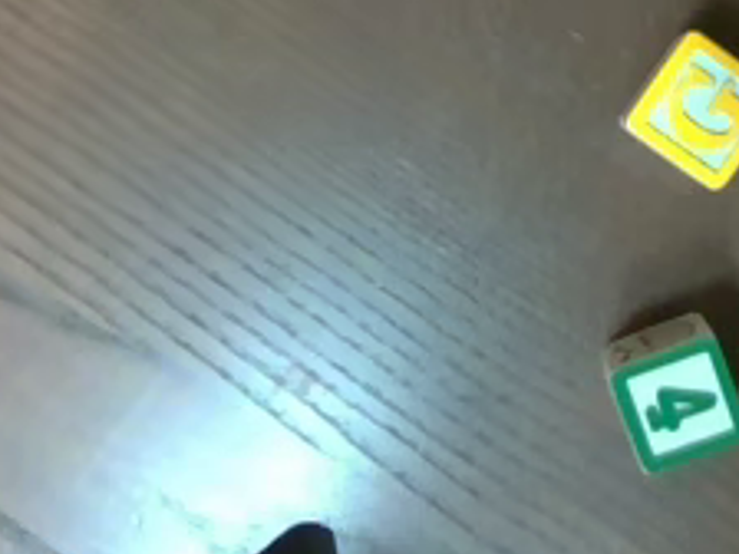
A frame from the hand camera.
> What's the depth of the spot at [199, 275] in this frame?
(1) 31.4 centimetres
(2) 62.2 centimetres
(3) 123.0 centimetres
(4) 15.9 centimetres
1
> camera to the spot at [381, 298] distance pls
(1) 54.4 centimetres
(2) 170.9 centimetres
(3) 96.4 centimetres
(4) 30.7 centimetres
4
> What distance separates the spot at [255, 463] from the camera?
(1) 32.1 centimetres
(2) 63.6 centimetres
1
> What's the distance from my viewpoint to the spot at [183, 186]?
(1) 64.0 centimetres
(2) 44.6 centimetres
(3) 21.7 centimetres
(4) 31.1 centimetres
4
